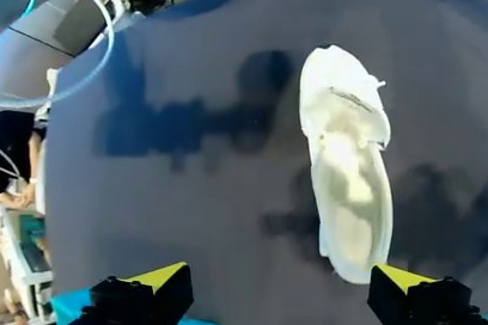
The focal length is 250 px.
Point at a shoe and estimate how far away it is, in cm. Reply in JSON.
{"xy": [357, 141], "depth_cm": 23.5}
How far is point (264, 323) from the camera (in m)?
0.343
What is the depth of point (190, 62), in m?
0.407
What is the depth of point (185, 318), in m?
0.373
